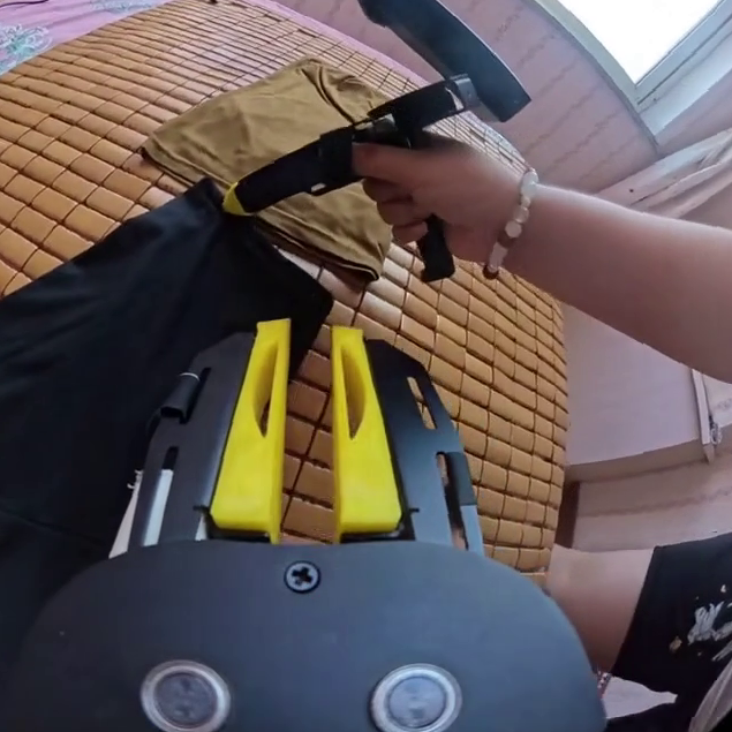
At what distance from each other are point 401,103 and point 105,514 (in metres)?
0.315

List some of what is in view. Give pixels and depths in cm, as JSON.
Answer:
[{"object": "black short sleeve", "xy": [46, 379], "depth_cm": 14.4}]

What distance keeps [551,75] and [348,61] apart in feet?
3.222

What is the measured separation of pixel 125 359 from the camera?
0.175m

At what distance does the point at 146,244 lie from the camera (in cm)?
19.7

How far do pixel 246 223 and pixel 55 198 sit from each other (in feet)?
0.569

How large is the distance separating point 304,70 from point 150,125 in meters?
0.251

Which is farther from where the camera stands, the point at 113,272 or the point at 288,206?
the point at 288,206

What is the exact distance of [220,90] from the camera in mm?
277

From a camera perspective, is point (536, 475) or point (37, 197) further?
point (536, 475)

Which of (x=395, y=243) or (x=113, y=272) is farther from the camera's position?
(x=395, y=243)

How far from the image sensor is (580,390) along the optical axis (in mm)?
1213

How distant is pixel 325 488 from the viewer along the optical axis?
224 mm

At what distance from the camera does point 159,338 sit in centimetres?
19.0

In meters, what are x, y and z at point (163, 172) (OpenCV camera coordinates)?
(-0.178, -0.171, 0.219)

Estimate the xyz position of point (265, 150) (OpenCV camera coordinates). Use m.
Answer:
(-0.094, -0.211, 0.264)

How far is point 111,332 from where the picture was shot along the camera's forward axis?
173 millimetres

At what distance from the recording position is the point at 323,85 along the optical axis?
1.123 feet
